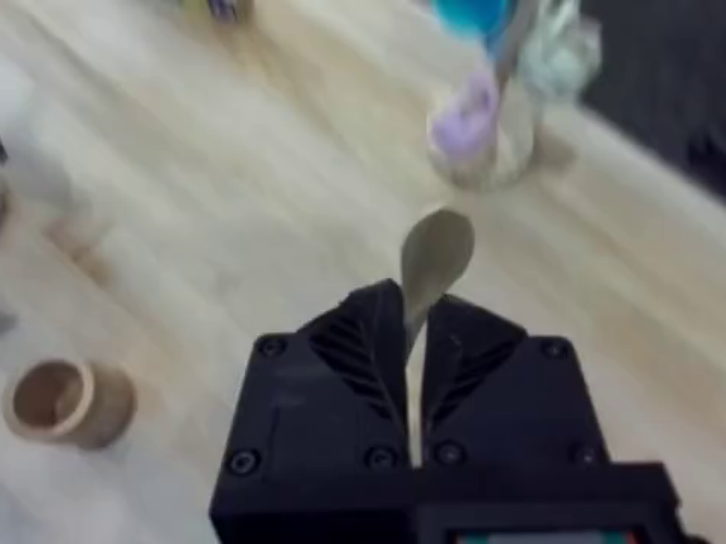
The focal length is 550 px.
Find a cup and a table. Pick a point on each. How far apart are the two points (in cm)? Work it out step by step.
Cup: at (67, 404), depth ≈ 38.9 cm
Table: at (266, 227), depth ≈ 47.7 cm
Offset in the image plane ≈ 17.6 cm
Depth offset = 47.7 - 38.9 = 8.8 cm
Straight-line distance = sqrt(offset in the image plane^2 + depth offset^2) = sqrt(17.6^2 + 8.8^2) = 19.7 cm
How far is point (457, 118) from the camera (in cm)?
42.7
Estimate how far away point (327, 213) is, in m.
0.485
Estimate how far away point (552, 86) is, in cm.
39.0
